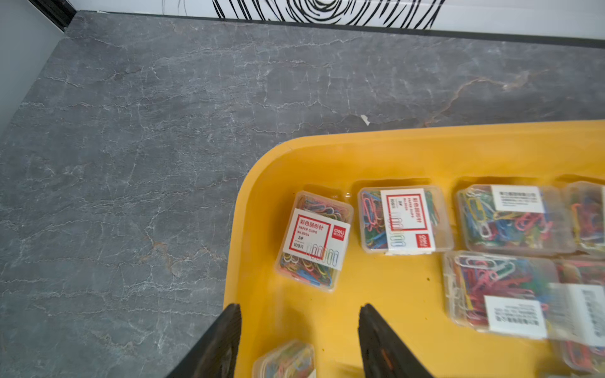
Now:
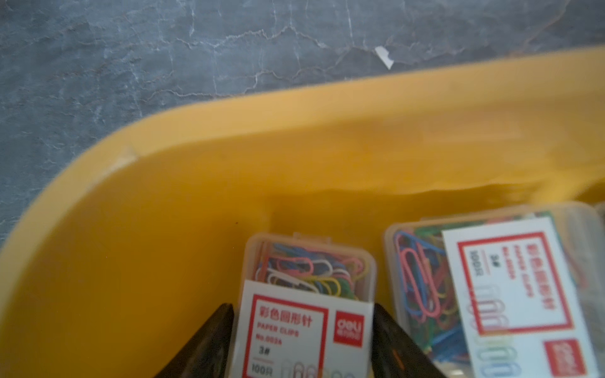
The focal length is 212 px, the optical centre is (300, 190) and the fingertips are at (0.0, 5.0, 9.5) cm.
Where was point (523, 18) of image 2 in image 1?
[431, 107]
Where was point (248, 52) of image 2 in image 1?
[295, 112]
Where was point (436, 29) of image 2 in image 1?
[390, 108]
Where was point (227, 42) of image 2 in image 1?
[284, 106]
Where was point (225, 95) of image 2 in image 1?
[282, 132]
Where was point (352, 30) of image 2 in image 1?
[349, 105]
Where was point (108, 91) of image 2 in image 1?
[216, 126]
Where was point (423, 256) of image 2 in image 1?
[372, 201]
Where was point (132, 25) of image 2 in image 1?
[231, 93]
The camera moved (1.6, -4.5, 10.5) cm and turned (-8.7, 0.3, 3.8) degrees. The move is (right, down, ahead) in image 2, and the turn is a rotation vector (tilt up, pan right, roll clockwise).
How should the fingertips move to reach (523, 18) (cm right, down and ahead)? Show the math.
Match in image 1: (431, 107)
Lens distortion: small
Without the rotation = (431, 107) rotated by (8.7, -0.3, -3.8) degrees = (432, 58)
Parallax in x = 432 - 523 = -91 px
Pixels from centre = 432 - 300 = 132 px
Depth = (focal length * move right - pixels from centre * move ahead) / parallax = (212 * 1.6 - 132 * 10.5) / (-91) = (339.2 - 1386) / (-91) = -1046.8 / (-91) = 11.5 cm
Right of the camera ~ 12.1 cm
Down from the camera ~ -8.8 cm
Offset = (right, down, depth) - fingertips = (12.1, -8.8, 11.5) - (0.0, 5.0, 9.5) = (12.1, -13.8, 2.0) cm
Between the fingers? no
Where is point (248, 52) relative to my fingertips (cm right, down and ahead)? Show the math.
Match in image 1: (295, 112)
Lens distortion: small
Without the rotation = (295, 112) rotated by (8.7, -0.3, -3.8) degrees = (287, 74)
Parallax in x = 287 - 248 = 39 px
Pixels from centre = 287 - 300 = -13 px
Depth = (focal length * move right - pixels from centre * move ahead) / parallax = (212 * 1.6 - (-13) * 10.5) / 39 = (339.2 - (-136.5)) / 39 = 475.7 / 39 = 12.2 cm
Right of the camera ~ -3.0 cm
Down from the camera ~ -7.5 cm
Offset = (right, down, depth) - fingertips = (-3.0, -7.5, 12.2) - (0.0, 5.0, 9.5) = (-3.0, -12.5, 2.7) cm
Between the fingers? no
